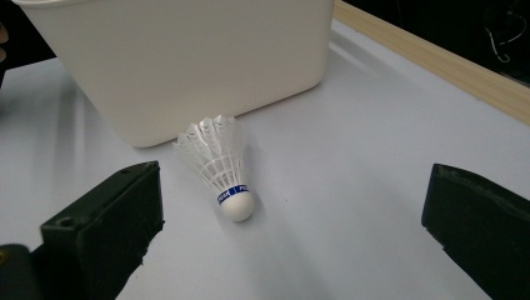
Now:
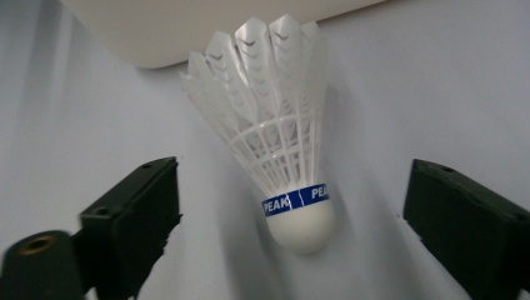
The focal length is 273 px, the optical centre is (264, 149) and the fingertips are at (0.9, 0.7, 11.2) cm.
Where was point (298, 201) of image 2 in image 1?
[233, 191]
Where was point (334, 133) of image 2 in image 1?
[253, 167]
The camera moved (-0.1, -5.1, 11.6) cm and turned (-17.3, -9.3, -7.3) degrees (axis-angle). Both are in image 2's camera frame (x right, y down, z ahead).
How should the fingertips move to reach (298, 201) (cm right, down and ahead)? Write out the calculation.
In image 1: (233, 191)
Lens distortion: small
With the camera's turn undone = (233, 191) rotated by (17.3, 9.3, 7.3) degrees = (278, 107)
Shift in y = 107 − 201 = -94 px
Pixels from centre = 107 − 149 = -42 px
Depth = (focal length × move down − pixels from centre × move ahead) / shift = (273 × (-5.1) − (-42) × 11.6) / (-94) = (-1392.3 − (-487.2)) / (-94) = -905.1 / (-94) = 9.6 cm
Right of the camera = (x − centre x) × depth / focal length = (298 − 264) × 9.6 / 273 = 1.2 cm
Down from the camera = (y − centre y) × depth / focal length = (201 − 149) × 9.6 / 273 = 1.8 cm
From the fingertips = (right, down, depth) − fingertips = (1.2, 1.8, 9.6) − (0.9, 0.7, 11.2) = (0.3, 1.1, -1.6) cm
Between the fingers? yes
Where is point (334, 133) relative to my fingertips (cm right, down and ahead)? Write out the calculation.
In image 1: (253, 167)
Lens distortion: small
With the camera's turn undone = (253, 167) rotated by (17.3, 9.3, 7.3) degrees = (301, 85)
Shift in y = 85 − 133 = -48 px
Pixels from centre = 85 − 149 = -64 px
Depth = (focal length × move down − pixels from centre × move ahead) / shift = (273 × (-5.1) − (-64) × 11.6) / (-48) = (-1392.3 − (-742.4)) / (-48) = -649.9 / (-48) = 13.5 cm
Right of the camera = (x − centre x) × depth / focal length = (334 − 264) × 13.5 / 273 = 3.5 cm
Down from the camera = (y − centre y) × depth / focal length = (133 − 149) × 13.5 / 273 = -0.8 cm
From the fingertips = (right, down, depth) − fingertips = (3.5, -0.8, 13.5) − (0.9, 0.7, 11.2) = (2.6, -1.5, 2.3) cm
Between the fingers? no
